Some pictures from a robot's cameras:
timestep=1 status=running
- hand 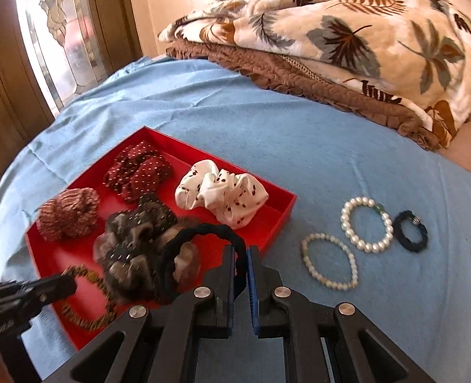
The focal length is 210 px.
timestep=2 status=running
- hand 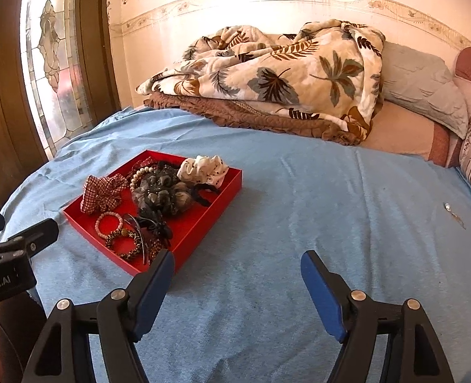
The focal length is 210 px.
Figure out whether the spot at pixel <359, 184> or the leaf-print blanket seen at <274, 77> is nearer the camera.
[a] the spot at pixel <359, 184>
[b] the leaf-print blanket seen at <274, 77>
a
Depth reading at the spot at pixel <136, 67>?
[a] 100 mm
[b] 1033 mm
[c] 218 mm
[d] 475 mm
b
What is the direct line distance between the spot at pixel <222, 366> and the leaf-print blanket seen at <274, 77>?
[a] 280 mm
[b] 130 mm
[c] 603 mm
c
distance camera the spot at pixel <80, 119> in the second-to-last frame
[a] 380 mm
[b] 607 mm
a
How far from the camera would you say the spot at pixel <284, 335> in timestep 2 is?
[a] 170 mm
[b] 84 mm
a
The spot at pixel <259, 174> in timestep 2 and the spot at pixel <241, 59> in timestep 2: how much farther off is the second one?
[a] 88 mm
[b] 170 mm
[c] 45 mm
b
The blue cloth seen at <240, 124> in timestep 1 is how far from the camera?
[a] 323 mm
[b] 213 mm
a
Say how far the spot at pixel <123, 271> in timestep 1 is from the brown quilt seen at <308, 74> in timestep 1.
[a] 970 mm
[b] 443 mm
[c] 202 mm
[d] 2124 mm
b
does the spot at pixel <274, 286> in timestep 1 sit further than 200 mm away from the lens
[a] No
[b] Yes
a
